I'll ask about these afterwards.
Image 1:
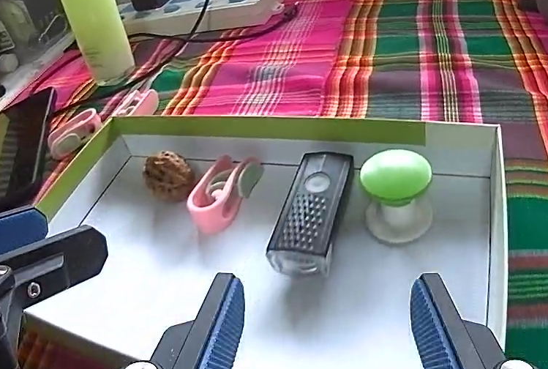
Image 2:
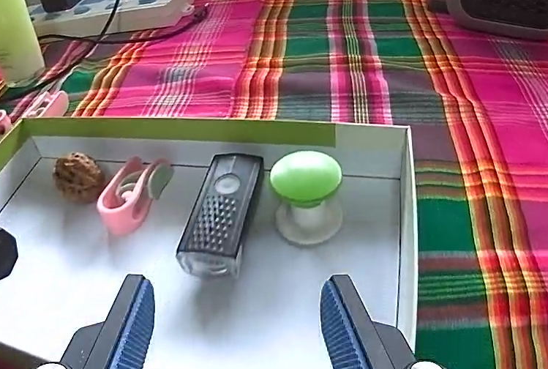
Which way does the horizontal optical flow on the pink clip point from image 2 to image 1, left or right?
right
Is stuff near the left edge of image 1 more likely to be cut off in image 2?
yes
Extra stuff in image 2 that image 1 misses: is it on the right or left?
right
